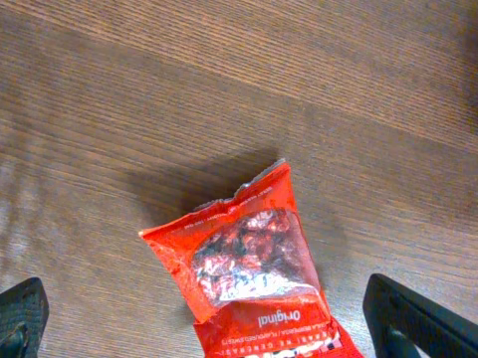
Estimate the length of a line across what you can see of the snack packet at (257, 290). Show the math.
Actual size ≈ 9.8 cm
Edge pixels: (194, 323), (312, 262)
Size in pixels = √((312 − 194)² + (323 − 262)²) = 133 px
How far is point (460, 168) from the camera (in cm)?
25.3
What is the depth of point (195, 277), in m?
0.214
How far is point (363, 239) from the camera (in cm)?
25.7
